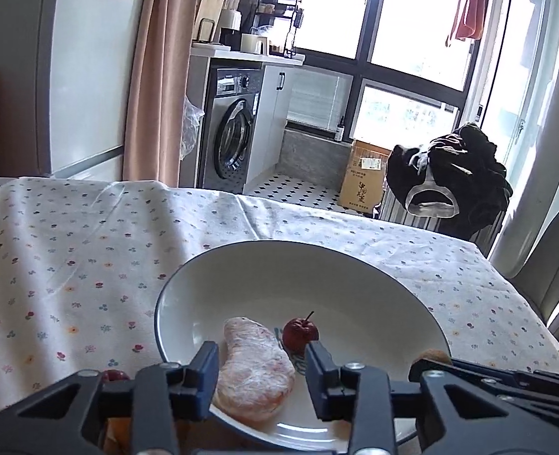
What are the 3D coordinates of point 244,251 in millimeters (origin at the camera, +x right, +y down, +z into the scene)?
(-29, 19, 308)

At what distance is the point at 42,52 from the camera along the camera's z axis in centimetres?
69.8

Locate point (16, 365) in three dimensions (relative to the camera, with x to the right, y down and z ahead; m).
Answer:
(-0.173, 0.087, 0.187)

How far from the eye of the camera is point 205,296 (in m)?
0.267

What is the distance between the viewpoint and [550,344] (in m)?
0.325

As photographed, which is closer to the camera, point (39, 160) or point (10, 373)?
point (10, 373)

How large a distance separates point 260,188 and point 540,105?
5.921ft

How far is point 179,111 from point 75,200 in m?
0.899

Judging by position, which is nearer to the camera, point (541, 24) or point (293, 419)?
point (293, 419)

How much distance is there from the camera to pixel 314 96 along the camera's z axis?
274.6 cm

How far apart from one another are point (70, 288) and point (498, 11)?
238.9 centimetres

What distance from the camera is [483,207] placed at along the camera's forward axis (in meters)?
1.057

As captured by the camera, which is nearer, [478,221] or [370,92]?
[478,221]

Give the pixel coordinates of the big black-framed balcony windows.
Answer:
(372, 22)

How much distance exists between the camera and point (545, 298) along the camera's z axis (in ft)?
3.150

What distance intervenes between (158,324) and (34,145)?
2.819 feet

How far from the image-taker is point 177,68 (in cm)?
113.6

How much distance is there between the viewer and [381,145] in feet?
8.928
